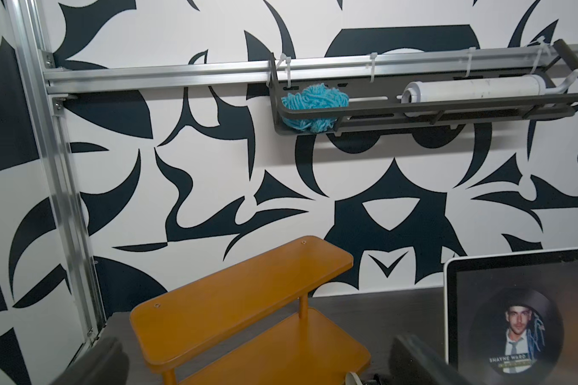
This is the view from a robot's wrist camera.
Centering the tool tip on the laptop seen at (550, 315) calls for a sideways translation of 29.8 cm to the right.
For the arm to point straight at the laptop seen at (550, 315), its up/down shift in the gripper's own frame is 14.5 cm down.
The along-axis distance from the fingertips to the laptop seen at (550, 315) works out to 14.0 cm.
